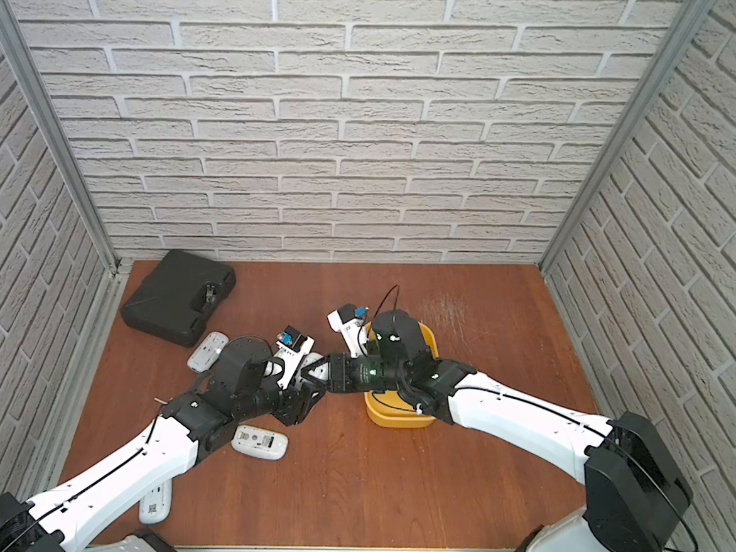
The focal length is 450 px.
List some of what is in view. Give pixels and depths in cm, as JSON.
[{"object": "black carrying case", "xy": [173, 302], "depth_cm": 107.0}, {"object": "white mouse", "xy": [156, 508], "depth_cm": 81.5}]
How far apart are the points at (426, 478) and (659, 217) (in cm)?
67.2
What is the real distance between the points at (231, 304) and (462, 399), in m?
0.69
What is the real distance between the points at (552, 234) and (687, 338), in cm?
46.2
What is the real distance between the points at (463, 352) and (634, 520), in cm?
63.0
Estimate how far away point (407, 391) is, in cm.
64.3
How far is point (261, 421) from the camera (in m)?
0.65
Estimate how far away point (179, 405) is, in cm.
59.0
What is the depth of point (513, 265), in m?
1.24
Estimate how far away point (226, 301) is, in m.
1.14
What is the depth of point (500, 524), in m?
0.83
